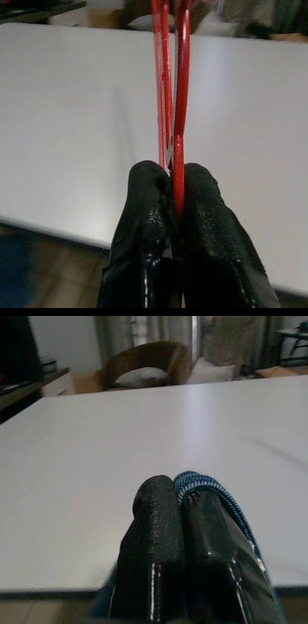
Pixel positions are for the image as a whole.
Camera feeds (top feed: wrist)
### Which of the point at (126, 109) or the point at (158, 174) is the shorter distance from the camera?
the point at (158, 174)

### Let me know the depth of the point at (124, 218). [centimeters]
6.4 centimeters

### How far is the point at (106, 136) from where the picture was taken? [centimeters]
28.3 centimeters

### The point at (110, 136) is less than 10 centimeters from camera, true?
nope

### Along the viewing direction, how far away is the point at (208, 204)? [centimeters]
6.6 centimeters

